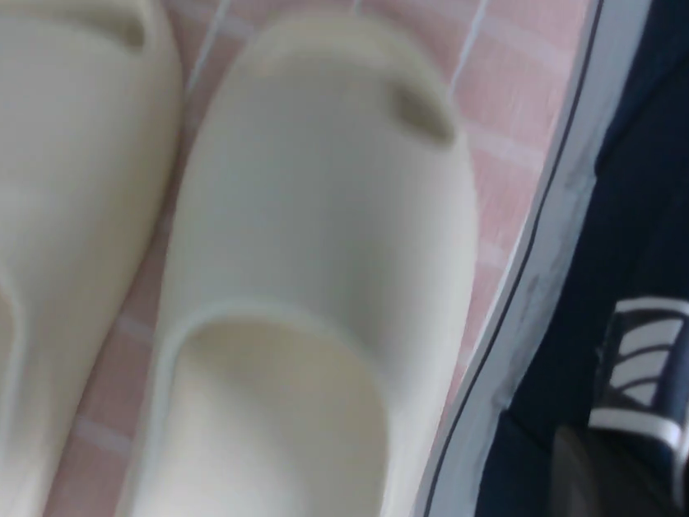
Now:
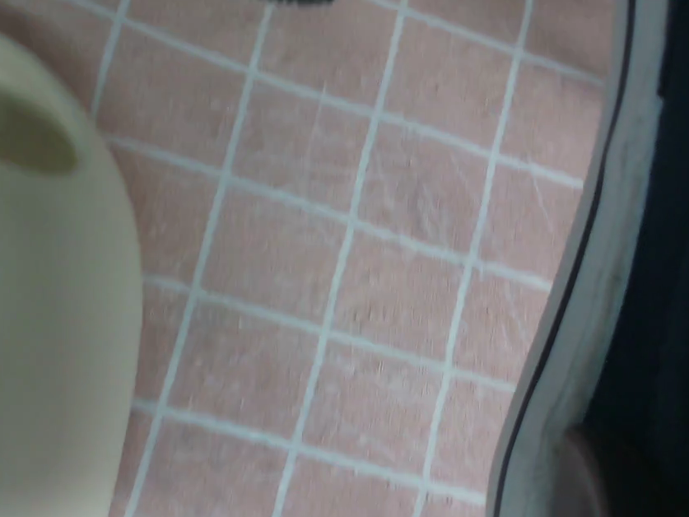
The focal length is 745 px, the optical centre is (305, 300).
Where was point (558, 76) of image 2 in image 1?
out of view
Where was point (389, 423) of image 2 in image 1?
hidden
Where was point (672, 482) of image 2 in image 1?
on the gripper
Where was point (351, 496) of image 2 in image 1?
hidden
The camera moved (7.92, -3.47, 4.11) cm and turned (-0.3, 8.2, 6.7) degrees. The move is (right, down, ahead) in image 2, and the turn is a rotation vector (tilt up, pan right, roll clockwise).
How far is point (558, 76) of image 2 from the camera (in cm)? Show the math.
In image 1: out of view, so can't triangulate
Depth ≈ 30.2 cm
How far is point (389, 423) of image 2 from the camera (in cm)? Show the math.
In image 1: hidden, so can't triangulate
Depth ≈ 27.5 cm
